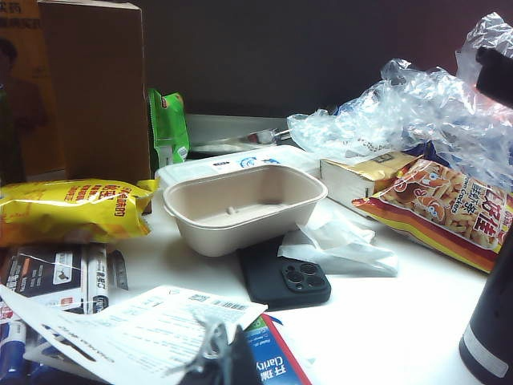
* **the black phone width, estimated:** 79 millimeters
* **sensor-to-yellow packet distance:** 330 millimeters
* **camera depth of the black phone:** 355 millimeters
